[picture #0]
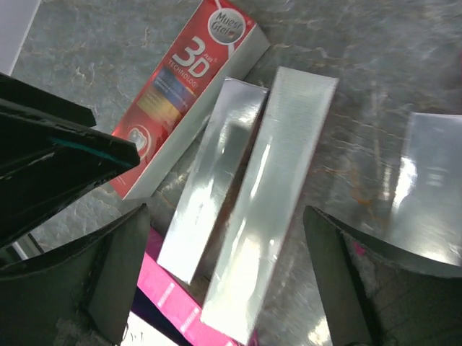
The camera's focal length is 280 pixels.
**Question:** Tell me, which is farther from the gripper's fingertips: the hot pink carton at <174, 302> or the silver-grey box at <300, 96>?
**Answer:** The hot pink carton

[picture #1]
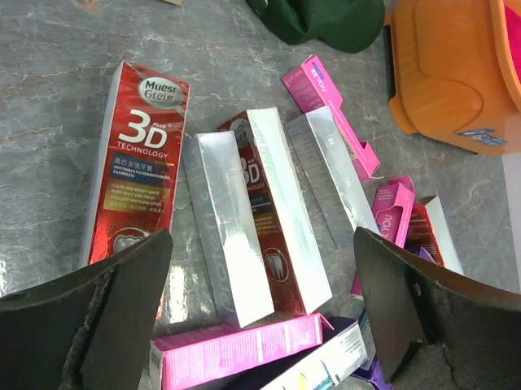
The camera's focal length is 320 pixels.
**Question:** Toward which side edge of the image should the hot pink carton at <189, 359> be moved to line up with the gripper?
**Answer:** Right

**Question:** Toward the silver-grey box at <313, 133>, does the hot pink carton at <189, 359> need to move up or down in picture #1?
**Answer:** Up

